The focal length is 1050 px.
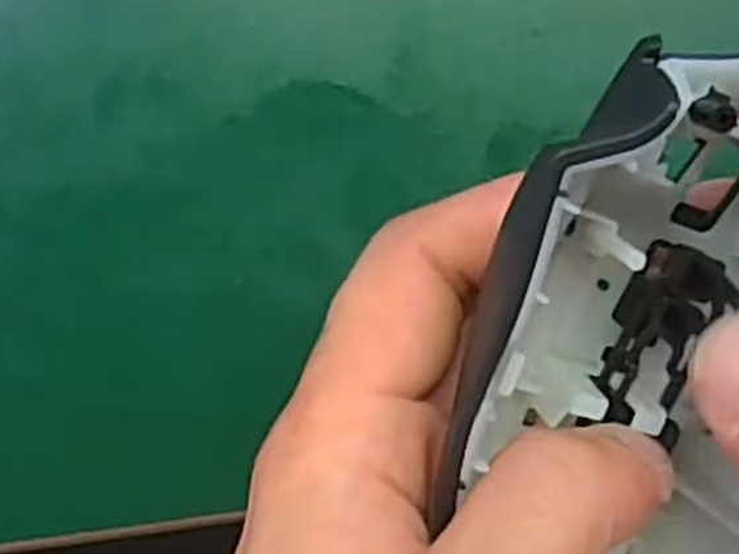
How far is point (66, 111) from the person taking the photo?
0.847 ft

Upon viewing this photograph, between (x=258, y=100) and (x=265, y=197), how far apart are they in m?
0.022

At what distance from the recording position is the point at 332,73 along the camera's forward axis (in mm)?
252

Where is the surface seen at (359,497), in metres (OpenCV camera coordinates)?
(-0.001, 0.035, 0.168)

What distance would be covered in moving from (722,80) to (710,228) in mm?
37

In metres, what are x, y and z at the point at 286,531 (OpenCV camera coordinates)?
(-0.013, 0.041, 0.168)

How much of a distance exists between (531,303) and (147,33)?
134 mm

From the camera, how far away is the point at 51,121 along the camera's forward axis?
259 millimetres

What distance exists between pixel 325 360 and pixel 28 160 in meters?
0.111

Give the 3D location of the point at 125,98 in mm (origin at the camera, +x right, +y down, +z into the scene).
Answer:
(-55, -41, 258)

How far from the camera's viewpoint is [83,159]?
25.8cm

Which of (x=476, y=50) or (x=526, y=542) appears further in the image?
(x=476, y=50)

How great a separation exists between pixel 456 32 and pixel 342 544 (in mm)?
131

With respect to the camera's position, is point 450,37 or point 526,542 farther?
point 450,37

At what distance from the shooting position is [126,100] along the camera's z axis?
25.7 cm

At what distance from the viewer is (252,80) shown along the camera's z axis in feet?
0.831

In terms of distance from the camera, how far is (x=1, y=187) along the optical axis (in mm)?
261

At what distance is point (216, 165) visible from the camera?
0.255 metres

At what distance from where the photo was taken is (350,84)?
0.823 ft
